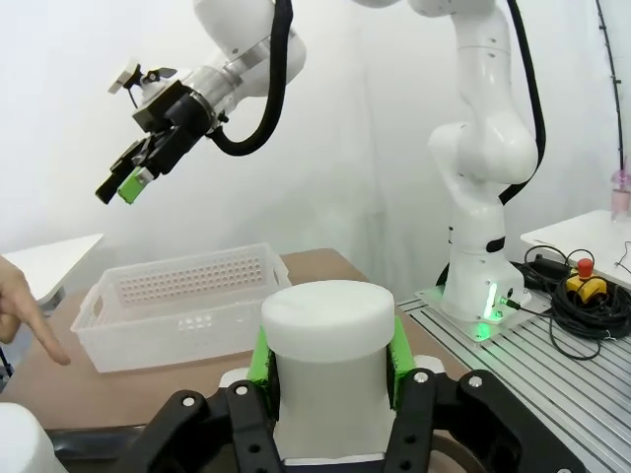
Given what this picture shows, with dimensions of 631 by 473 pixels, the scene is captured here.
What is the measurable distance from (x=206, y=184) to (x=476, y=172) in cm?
97.4

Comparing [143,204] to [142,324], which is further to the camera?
[143,204]

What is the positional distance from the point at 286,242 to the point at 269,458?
53.41 inches

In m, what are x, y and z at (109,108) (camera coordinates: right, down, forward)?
(-0.749, -0.481, 1.093)

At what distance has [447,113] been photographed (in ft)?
4.71

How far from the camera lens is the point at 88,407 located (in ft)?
1.05

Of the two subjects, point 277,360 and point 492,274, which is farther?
point 492,274

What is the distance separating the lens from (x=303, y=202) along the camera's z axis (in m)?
1.40

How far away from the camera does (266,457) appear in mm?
76

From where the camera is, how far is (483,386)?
0.312ft

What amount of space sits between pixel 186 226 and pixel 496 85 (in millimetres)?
1129

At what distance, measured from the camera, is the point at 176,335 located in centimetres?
39.4

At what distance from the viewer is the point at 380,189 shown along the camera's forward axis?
1.47 m

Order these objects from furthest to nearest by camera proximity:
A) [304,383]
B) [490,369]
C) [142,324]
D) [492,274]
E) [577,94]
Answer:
1. [577,94]
2. [492,274]
3. [490,369]
4. [142,324]
5. [304,383]

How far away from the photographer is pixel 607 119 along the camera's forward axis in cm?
149.8

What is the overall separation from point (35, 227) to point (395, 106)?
1.55 meters

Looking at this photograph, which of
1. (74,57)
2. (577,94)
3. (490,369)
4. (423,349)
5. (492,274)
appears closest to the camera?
(423,349)

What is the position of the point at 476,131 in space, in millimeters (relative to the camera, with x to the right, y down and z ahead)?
(283, -191, 561)

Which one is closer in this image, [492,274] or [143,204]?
[492,274]

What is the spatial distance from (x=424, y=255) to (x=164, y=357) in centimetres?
139.8

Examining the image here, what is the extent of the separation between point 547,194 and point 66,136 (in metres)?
2.15

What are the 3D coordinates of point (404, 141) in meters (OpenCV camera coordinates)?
(0.379, -0.418, 1.437)

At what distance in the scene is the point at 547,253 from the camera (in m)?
0.85
